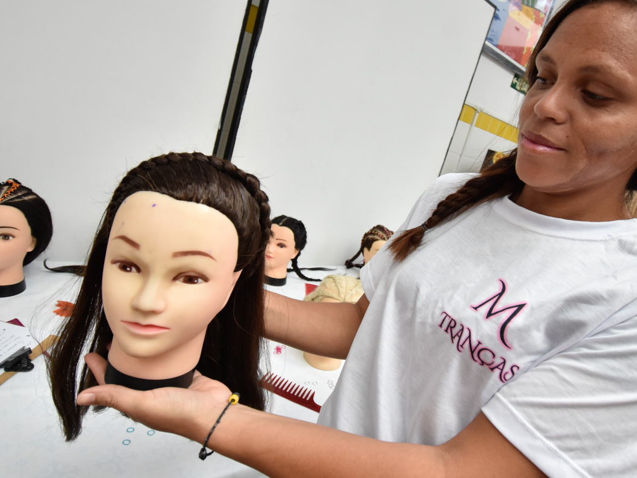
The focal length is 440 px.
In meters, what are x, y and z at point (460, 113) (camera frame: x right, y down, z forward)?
(1.00, -0.88, 2.93)

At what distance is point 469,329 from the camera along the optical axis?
28.1 inches

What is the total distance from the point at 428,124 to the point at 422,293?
2205mm

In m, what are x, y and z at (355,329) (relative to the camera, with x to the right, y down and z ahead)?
(0.09, 0.21, 1.03)

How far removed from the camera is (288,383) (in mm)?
1530

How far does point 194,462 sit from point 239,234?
64cm

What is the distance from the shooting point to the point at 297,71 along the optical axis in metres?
2.06

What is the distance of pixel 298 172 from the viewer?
91.5 inches

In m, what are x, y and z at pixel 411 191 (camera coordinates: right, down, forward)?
(0.65, -0.33, 2.96)

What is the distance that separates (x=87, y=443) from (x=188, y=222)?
2.23 ft

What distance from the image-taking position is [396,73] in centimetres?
244

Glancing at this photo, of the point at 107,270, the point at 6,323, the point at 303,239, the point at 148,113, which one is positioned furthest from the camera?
the point at 303,239

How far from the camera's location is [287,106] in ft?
6.92

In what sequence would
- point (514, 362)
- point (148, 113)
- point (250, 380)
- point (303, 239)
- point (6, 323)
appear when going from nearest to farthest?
1. point (514, 362)
2. point (250, 380)
3. point (6, 323)
4. point (148, 113)
5. point (303, 239)

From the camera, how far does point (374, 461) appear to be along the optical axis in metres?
0.63

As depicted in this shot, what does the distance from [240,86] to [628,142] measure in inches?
64.6

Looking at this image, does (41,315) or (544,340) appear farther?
(41,315)

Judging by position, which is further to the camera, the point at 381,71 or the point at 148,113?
the point at 381,71

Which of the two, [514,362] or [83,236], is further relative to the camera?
[83,236]

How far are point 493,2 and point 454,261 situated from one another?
2912 millimetres

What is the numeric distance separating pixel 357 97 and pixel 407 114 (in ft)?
1.43

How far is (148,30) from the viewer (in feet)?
5.56

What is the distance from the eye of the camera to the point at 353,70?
225cm
